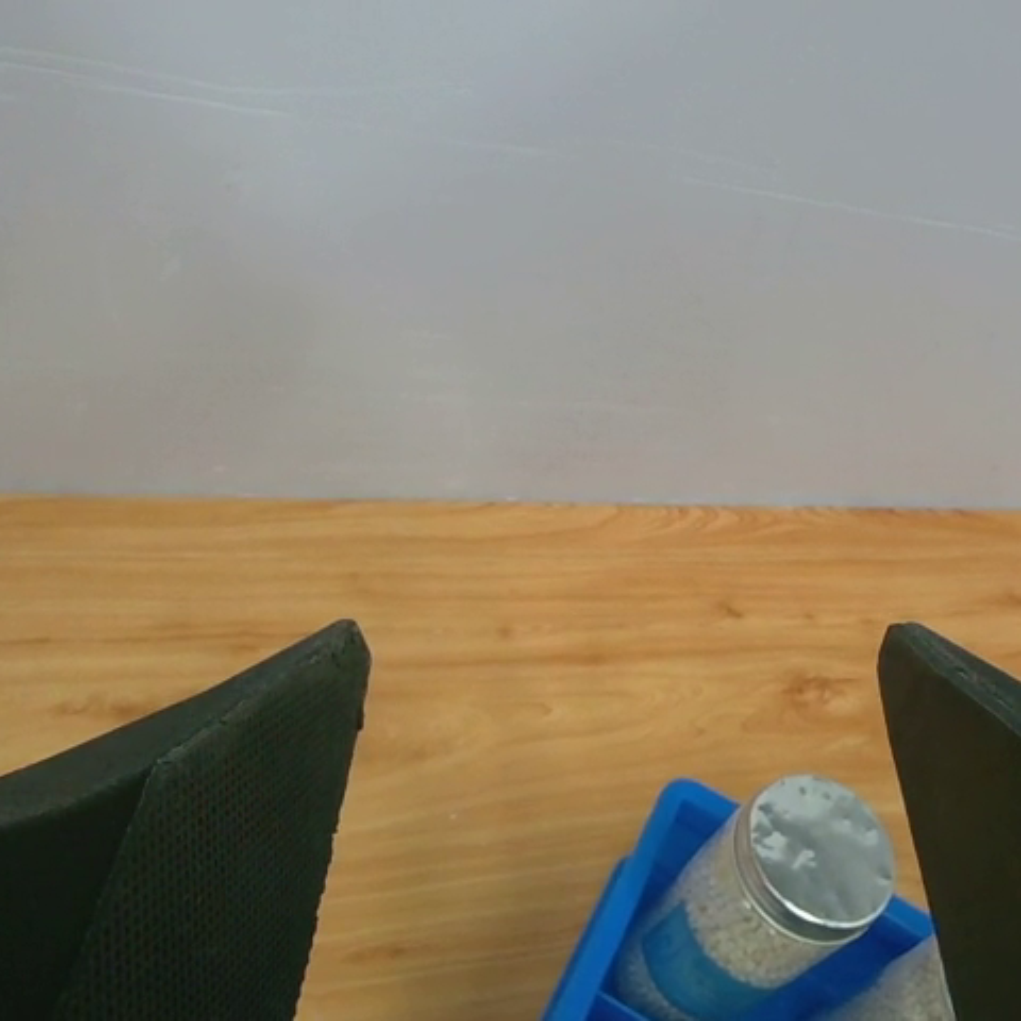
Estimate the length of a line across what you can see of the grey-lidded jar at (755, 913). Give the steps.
Real size ≈ 5.4 cm
Opposite edges: (696, 854), (809, 967)
Apparent size = √((809 − 696)² + (967 − 854)²) = 160 px
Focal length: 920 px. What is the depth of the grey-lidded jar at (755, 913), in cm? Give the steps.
Depth = focal length × real size ÷ apparent size = 920 × 5.4 ÷ 160 = 31.1 cm
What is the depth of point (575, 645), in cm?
53.5
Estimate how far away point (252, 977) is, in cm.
9.9
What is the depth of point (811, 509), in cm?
67.9
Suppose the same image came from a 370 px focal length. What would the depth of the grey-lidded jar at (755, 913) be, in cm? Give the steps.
Depth = focal length × real size ÷ apparent size = 370 × 5.4 ÷ 160 = 12.5 cm
